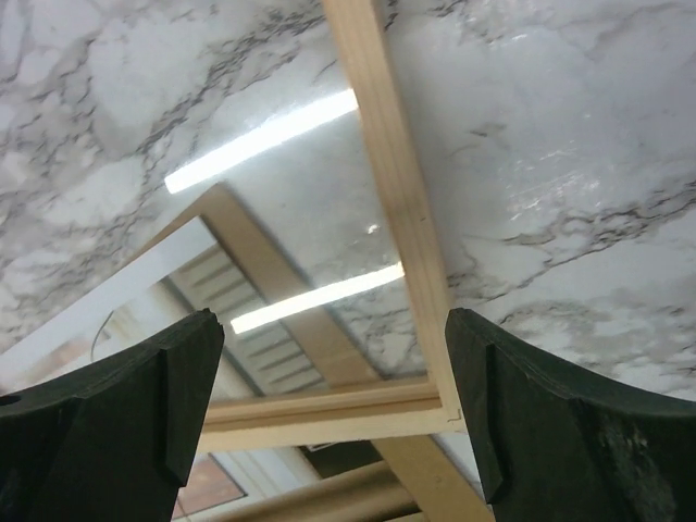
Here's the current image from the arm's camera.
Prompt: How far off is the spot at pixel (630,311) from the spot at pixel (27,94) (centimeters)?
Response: 30.8

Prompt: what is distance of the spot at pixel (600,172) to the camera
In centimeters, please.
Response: 17.3

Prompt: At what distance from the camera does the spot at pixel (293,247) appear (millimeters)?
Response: 214

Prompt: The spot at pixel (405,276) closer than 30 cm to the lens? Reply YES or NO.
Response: YES

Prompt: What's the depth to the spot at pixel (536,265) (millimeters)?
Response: 194

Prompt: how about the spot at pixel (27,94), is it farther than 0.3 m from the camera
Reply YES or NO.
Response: NO

